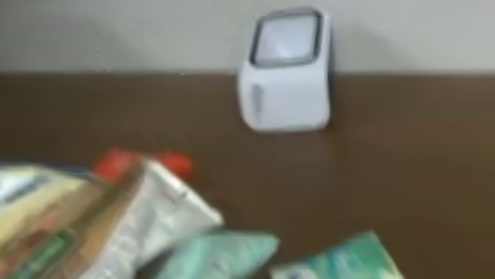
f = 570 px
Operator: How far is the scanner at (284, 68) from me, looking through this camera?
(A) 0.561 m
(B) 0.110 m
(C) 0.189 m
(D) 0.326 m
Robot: (A)
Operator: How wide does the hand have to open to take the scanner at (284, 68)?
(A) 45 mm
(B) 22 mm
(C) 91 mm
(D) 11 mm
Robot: (C)
